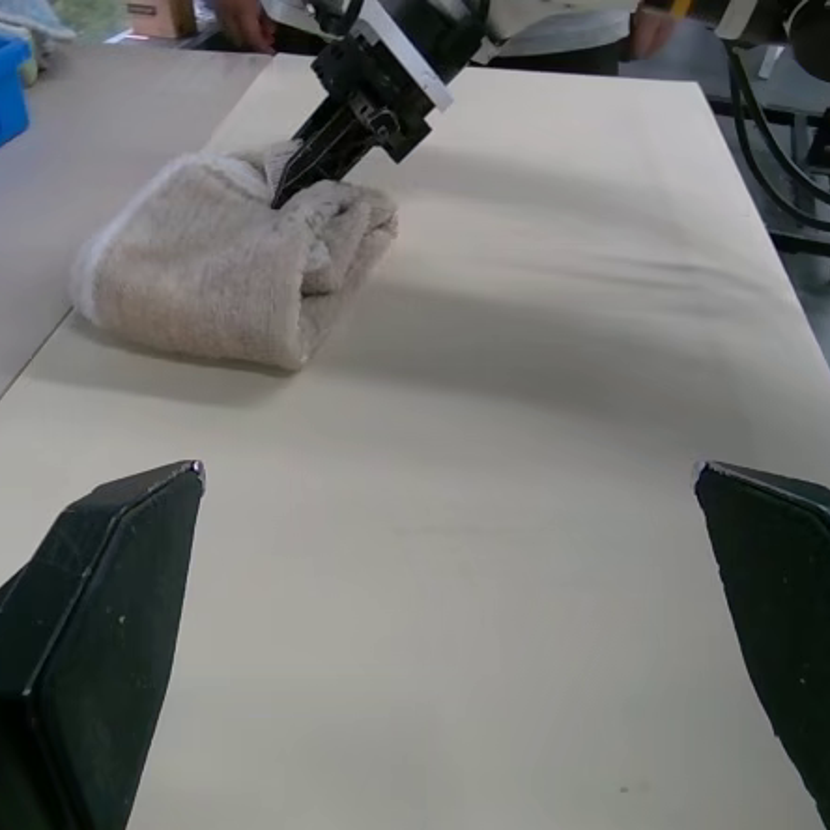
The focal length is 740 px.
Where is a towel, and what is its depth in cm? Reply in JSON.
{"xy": [200, 271], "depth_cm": 33.3}
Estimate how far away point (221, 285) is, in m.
0.33
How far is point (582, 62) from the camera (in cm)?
79.7
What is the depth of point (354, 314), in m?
0.37
